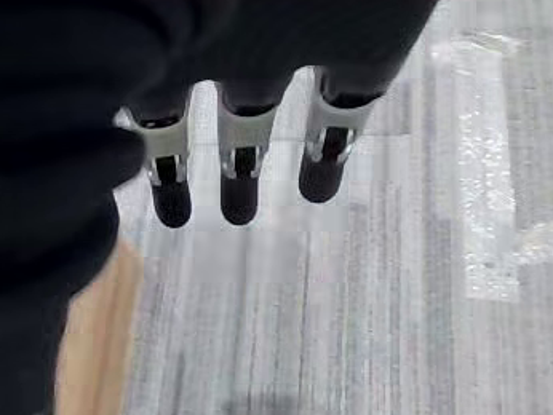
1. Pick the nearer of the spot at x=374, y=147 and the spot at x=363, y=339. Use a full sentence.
From the camera's viewpoint, the closer of the spot at x=374, y=147 and the spot at x=363, y=339 is the spot at x=363, y=339.
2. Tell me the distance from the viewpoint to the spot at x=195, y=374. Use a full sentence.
From the viewpoint of this photo, the spot at x=195, y=374 is 62.2 cm away.
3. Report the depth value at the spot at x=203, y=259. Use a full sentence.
From the viewpoint of this photo, the spot at x=203, y=259 is 69.3 cm away.
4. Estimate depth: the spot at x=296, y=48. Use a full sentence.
The spot at x=296, y=48 sits 9.9 cm from the camera.
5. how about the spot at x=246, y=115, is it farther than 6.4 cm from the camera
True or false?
true
